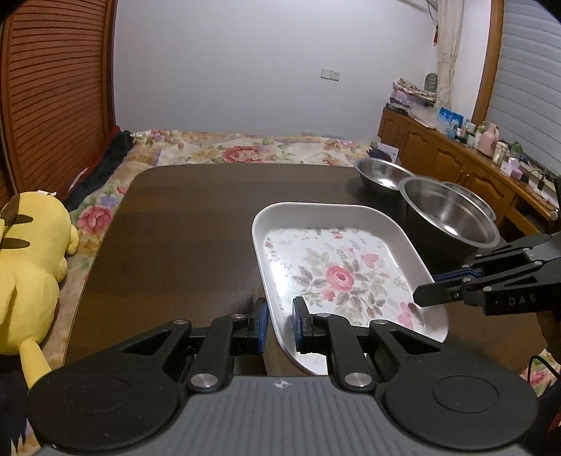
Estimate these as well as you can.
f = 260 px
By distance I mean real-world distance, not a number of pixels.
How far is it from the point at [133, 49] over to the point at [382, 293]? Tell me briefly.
Just about 2.31 m.

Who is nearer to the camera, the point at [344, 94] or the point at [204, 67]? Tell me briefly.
The point at [204, 67], by the look of it.

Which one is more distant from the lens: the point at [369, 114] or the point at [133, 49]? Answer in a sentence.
The point at [369, 114] is further away.

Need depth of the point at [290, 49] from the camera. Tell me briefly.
Roughly 1.65 m.

